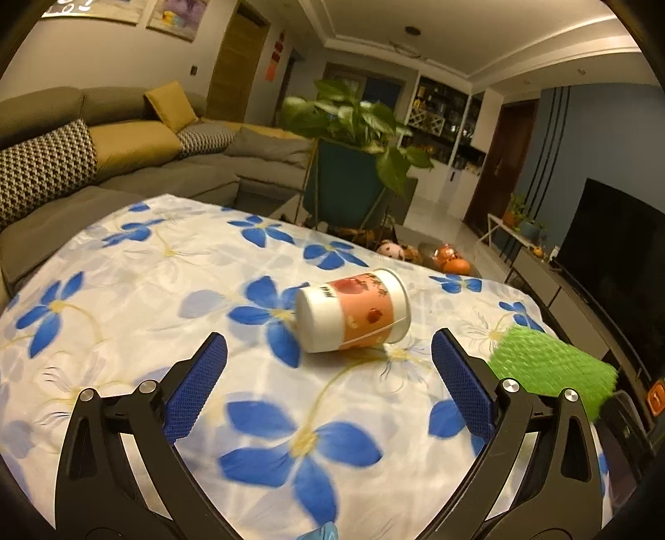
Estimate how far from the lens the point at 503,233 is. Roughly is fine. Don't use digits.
Two hundred forty-seven centimetres
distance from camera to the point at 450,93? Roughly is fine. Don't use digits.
Three hundred forty centimetres
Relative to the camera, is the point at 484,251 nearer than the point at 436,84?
Yes
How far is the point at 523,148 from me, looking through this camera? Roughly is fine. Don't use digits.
Two hundred thirty-three centimetres
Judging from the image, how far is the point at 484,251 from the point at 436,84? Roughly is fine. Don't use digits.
Three hundred twenty-three centimetres
